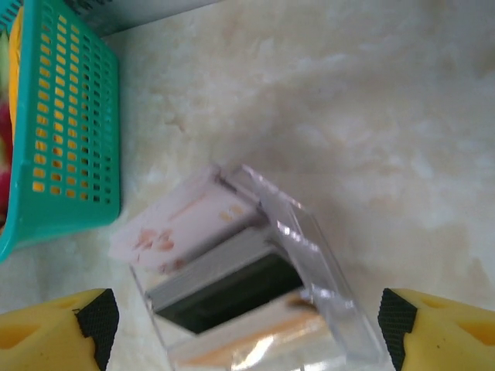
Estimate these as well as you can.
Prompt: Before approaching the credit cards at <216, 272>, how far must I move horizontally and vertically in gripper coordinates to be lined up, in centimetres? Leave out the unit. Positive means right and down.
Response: -1.6, 3.0

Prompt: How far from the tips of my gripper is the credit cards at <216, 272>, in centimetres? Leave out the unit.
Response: 5.9

